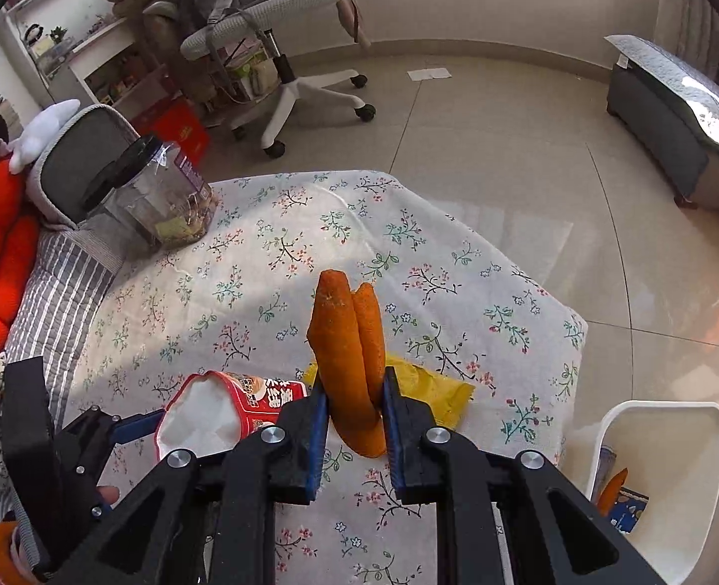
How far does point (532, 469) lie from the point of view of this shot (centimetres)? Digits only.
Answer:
5.9
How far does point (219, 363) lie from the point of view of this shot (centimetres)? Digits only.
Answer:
29.6
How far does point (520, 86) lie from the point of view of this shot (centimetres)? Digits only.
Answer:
89.5
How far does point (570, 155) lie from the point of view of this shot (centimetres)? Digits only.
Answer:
67.3
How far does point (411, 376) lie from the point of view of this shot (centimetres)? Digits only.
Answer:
23.5
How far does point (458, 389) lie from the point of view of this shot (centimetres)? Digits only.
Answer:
21.5
